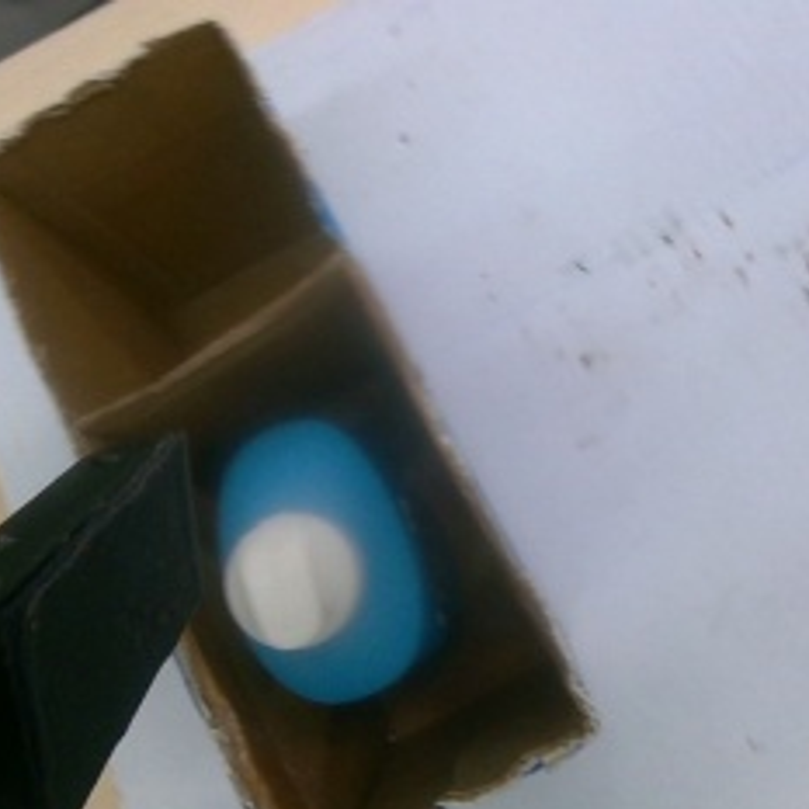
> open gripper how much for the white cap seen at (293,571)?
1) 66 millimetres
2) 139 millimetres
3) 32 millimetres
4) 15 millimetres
3)
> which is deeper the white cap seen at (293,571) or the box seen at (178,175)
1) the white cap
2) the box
2)
